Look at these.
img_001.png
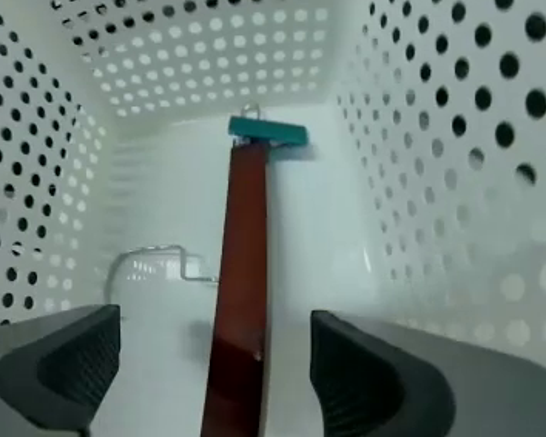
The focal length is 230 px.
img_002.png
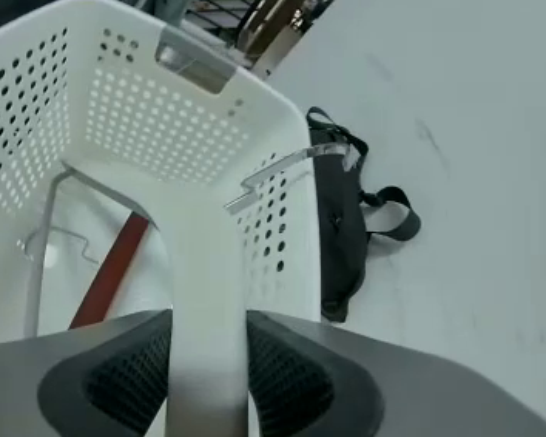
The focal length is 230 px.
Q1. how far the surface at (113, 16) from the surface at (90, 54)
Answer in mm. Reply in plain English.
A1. The Euclidean distance from the surface at (113, 16) to the surface at (90, 54) measures 49 mm.

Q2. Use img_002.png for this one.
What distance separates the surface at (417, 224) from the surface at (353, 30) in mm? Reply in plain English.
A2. distance from the surface at (417, 224) to the surface at (353, 30) is roughly 751 mm

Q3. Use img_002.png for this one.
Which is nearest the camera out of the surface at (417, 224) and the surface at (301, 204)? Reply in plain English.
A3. Of the surface at (301, 204) and the surface at (417, 224), the one nearer the lens is the surface at (301, 204).

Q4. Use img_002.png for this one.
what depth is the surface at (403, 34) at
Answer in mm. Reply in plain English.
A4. From where the picture was taken, the surface at (403, 34) is about 524 mm away.

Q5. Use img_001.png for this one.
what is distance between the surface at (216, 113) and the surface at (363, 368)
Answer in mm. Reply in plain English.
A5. The estimated distance from the surface at (363, 368) to the surface at (216, 113) is 224 mm.

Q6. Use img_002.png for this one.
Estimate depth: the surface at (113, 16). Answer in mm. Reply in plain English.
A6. The depth of the surface at (113, 16) is 131 mm.

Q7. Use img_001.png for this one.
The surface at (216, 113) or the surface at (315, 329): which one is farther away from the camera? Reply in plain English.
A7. Measured from the camera, the farther of the surface at (216, 113) and the surface at (315, 329) is the surface at (216, 113).

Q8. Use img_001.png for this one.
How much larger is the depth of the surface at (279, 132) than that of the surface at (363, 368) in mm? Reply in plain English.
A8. The surface at (279, 132) is farther from the camera than the surface at (363, 368) by 122 mm.

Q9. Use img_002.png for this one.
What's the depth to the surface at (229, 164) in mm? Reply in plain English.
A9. The scene depth at the surface at (229, 164) is 279 mm.

